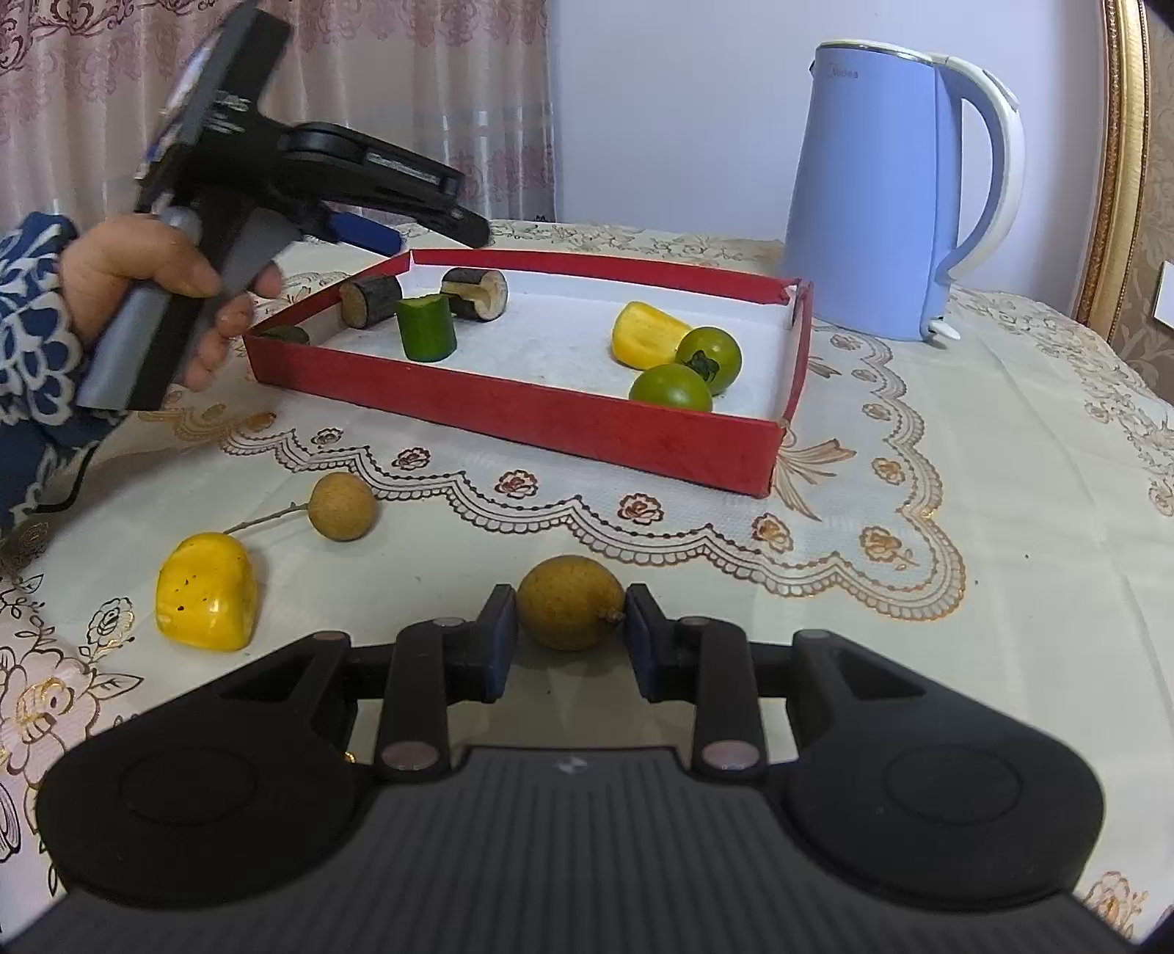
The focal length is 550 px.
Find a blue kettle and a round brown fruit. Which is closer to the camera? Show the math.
Blue kettle: at (878, 183), depth ≈ 30.9 cm
Round brown fruit: at (569, 601), depth ≈ 13.4 cm
Depths: 13.4 < 30.9
Closer to the camera: round brown fruit
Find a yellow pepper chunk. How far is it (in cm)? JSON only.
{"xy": [205, 591], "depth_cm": 14.6}
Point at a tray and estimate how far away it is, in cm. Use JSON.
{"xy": [527, 362], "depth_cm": 30.7}
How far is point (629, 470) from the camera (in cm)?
23.0
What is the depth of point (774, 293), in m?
0.333
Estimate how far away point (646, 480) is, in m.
0.224
